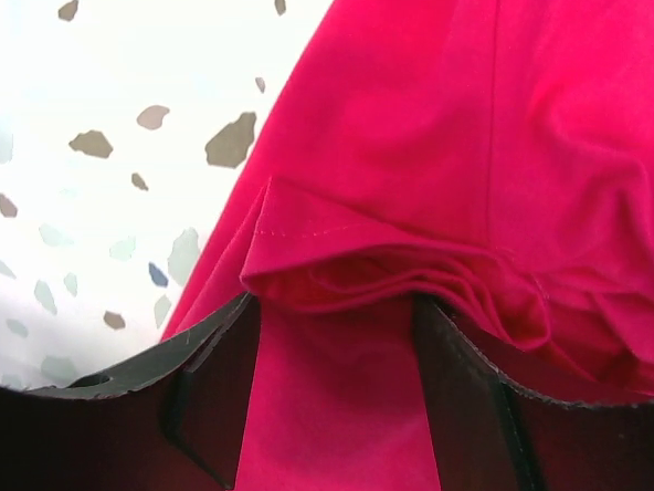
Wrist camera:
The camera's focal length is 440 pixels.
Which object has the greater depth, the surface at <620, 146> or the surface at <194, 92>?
surface at <194, 92>
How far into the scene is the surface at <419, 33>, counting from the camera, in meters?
0.129
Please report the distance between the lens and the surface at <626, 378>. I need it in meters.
0.136
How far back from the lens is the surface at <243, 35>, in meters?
0.148
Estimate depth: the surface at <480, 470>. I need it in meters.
0.079
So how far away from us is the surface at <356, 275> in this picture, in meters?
0.142
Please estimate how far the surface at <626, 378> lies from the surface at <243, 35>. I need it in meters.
0.170
